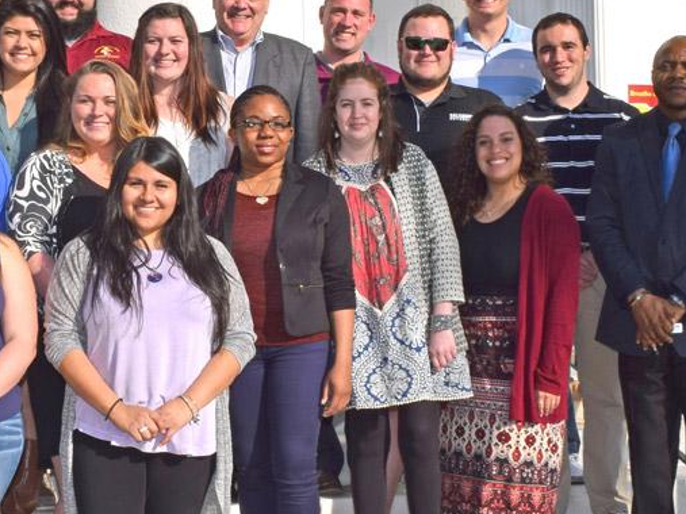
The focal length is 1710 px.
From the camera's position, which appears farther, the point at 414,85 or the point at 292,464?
the point at 414,85

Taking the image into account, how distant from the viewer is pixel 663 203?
20.6ft

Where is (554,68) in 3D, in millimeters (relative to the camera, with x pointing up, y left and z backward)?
(724, -801, -6641)

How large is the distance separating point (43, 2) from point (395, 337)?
5.27 feet

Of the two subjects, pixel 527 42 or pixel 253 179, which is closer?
pixel 253 179

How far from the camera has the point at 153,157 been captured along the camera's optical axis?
16.1ft

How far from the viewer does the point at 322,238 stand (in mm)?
5464

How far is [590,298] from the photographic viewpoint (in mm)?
6786

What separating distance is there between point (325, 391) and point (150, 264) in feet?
2.84

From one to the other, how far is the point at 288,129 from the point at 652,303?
4.91 ft

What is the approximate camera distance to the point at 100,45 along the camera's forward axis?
5.88m

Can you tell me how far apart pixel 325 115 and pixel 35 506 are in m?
1.71

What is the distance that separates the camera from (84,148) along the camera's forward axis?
5.32 meters

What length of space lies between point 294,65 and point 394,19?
5522mm

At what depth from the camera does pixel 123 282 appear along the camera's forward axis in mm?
4894

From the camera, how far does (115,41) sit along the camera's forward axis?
5.93 metres

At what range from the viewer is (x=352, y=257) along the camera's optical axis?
5.64 meters

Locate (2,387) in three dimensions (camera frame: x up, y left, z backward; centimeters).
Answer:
(-37, 95, -470)

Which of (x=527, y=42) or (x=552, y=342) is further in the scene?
(x=527, y=42)

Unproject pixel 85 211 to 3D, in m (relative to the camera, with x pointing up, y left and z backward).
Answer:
(0.14, 0.79, -5.24)

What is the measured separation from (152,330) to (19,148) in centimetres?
102
